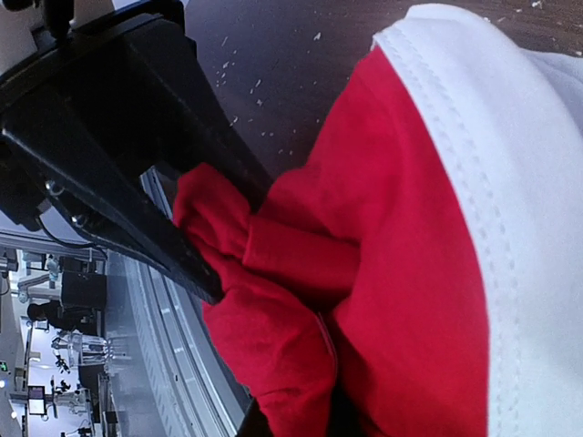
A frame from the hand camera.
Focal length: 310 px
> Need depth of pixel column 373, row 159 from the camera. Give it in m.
approximately 0.058 m
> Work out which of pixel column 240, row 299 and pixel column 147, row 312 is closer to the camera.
pixel column 240, row 299
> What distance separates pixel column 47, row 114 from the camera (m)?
approximately 0.061 m
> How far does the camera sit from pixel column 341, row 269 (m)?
approximately 0.068 m
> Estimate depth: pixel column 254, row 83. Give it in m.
approximately 0.173 m
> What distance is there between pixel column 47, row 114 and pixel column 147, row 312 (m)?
approximately 0.267 m
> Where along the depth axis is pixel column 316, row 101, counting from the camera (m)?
approximately 0.125 m
